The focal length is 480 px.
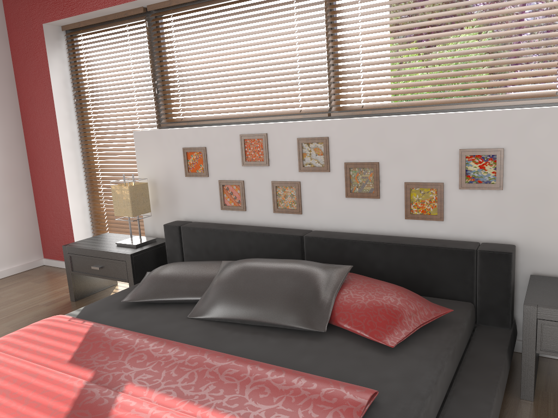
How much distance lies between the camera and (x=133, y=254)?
315 centimetres

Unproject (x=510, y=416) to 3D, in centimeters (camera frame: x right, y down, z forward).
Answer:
(93, 83, 194)

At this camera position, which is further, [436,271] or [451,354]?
[436,271]

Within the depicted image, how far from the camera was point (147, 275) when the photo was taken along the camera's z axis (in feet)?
9.34

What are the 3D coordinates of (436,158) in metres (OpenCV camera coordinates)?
(0.80, -0.26, 2.46)

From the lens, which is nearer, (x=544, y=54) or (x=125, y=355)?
(x=125, y=355)

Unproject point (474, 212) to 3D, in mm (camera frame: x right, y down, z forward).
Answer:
(979, 18, 2414)

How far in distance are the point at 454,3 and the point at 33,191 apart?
3832mm

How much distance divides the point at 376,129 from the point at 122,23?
2291 millimetres

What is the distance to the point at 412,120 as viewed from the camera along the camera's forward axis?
248 centimetres

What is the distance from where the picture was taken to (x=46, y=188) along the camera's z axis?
4.35 m

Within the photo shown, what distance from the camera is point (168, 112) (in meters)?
3.66

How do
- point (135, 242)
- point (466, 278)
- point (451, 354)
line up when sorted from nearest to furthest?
point (451, 354)
point (466, 278)
point (135, 242)

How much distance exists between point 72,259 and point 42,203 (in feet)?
4.11

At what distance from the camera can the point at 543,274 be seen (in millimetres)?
2309

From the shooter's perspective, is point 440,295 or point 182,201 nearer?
point 440,295

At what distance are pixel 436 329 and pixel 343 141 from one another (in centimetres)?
115

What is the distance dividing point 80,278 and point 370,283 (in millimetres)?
2334

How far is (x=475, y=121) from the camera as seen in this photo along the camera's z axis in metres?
2.33

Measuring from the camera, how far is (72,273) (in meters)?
3.48

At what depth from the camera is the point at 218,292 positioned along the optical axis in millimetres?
2313

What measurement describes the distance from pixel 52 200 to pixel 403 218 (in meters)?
3.21

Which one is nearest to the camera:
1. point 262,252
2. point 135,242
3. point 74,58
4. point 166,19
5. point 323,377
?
point 323,377
